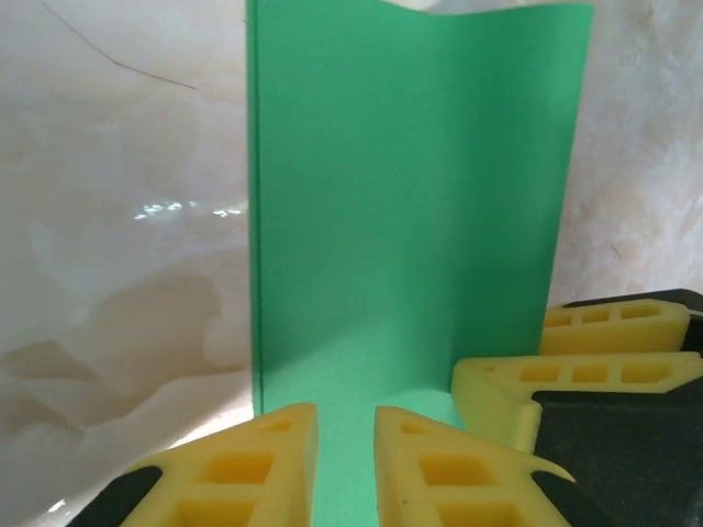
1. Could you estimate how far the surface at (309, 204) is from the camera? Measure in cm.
10.4
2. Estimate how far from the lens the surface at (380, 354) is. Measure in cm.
12.4
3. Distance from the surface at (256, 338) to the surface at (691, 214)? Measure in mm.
251
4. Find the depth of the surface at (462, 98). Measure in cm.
12.2
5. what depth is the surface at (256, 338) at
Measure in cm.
10.3
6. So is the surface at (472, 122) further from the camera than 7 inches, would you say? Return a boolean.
false
